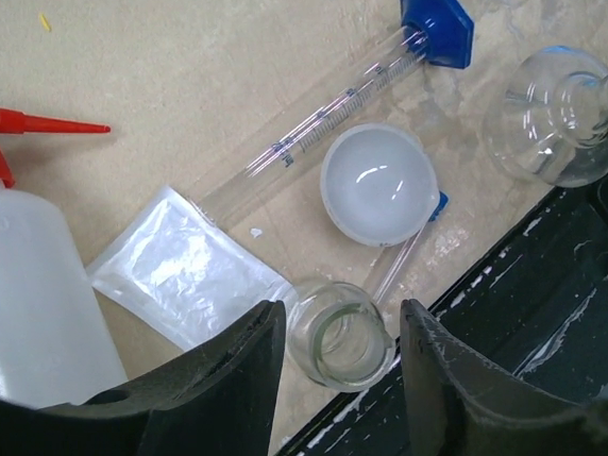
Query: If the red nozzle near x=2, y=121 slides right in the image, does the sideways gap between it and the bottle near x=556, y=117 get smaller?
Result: yes
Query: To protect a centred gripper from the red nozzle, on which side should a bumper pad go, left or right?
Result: left
